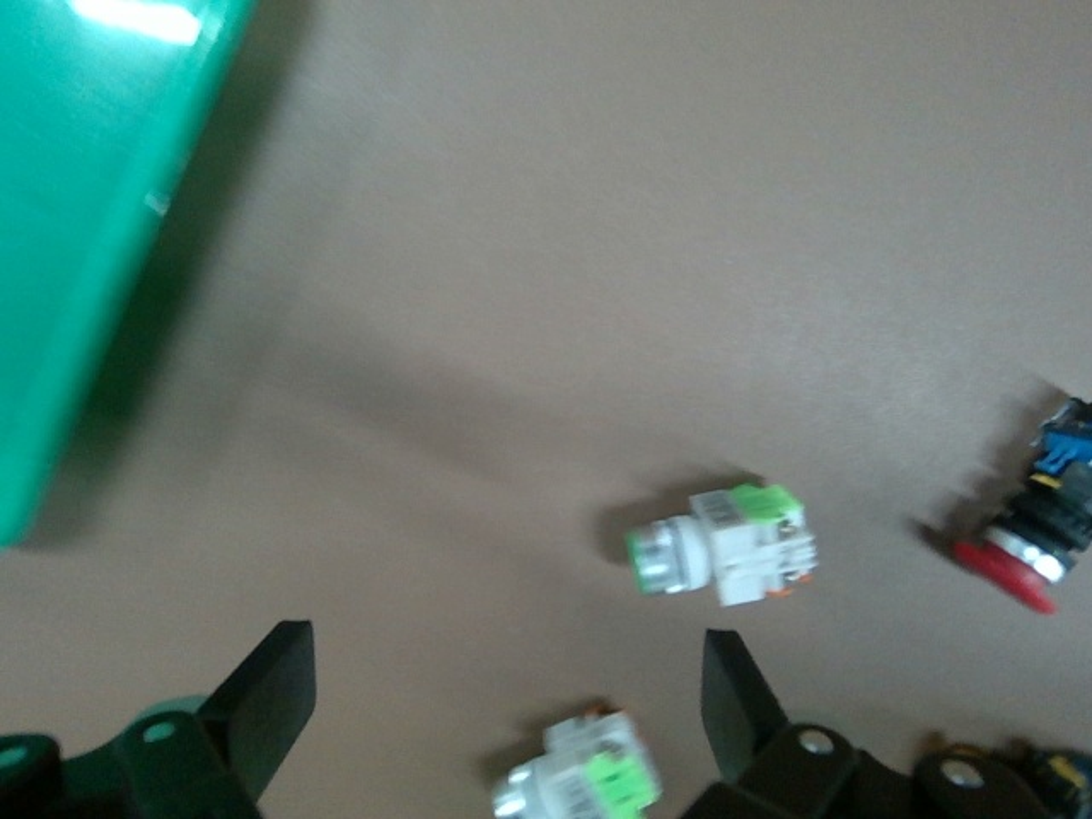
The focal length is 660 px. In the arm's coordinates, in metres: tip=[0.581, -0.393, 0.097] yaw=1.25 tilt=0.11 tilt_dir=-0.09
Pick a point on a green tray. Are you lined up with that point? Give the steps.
Green tray: at (108, 81)
Spot straight below the gripper: (519, 524)
Offset right in the picture ≈ -0.134 m
Offset up in the picture ≈ 0.164 m
Picture right, in the arm's axes = (cos(yaw), sin(yaw)) = (cos(1.25), sin(1.25)) = (0.315, 0.949)
Picture up, in the arm's axes = (-sin(yaw), cos(yaw)) = (-0.949, 0.315)
Move = offset right × picture right + offset up × picture up = -0.134 × (0.315, 0.949) + 0.164 × (-0.949, 0.315) = (-0.198, -0.076) m
New position = tip + move = (0.581, -0.393) + (-0.198, -0.076) = (0.383, -0.469) m
Distance to move = √((-0.198)² + (-0.076)²) = 0.212 m
Lined up (within 0.02 m)? 0.212 ≥ 0.02, so no
